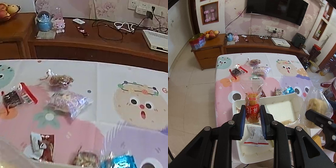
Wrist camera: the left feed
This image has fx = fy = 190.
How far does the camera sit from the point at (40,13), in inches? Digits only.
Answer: 50.6
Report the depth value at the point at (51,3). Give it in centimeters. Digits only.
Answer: 144.3
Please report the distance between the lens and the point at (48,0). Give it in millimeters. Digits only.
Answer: 1422
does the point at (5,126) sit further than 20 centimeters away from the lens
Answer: yes
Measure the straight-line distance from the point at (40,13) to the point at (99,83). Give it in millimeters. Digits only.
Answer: 967
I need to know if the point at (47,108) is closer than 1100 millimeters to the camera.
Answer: yes
